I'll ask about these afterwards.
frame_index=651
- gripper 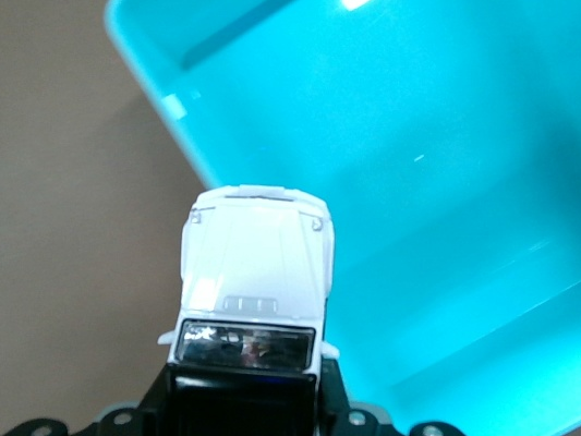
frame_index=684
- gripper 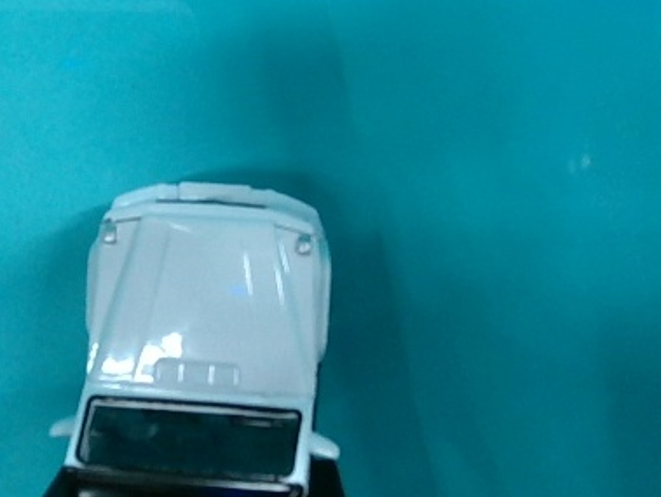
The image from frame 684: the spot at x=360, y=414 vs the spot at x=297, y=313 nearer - the spot at x=297, y=313
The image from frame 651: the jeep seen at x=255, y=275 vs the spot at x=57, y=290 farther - the spot at x=57, y=290
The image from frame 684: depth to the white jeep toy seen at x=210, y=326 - 126 millimetres
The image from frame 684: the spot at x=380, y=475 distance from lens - 218 millimetres
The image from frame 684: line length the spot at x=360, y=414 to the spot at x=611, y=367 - 98 millimetres
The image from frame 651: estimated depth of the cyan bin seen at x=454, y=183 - 313 millimetres
